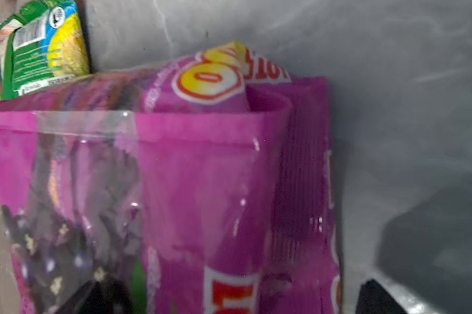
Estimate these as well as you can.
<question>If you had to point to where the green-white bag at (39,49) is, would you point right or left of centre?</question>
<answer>Left</answer>
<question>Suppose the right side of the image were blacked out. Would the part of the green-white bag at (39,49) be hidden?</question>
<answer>No</answer>
